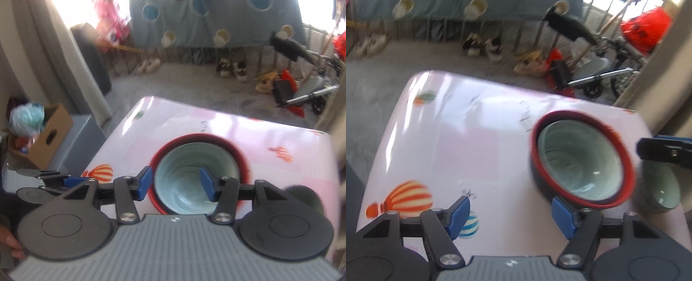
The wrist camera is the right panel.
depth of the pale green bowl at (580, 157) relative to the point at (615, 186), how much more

5.7 cm

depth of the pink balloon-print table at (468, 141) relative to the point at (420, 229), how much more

22.6 cm

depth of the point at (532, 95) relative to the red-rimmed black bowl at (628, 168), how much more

16.8 cm

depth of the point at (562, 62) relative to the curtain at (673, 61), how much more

51.8 cm

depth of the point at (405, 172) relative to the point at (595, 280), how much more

20.1 cm

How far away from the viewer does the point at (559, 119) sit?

28.9 cm

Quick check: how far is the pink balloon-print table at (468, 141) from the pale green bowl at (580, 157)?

17.3 cm

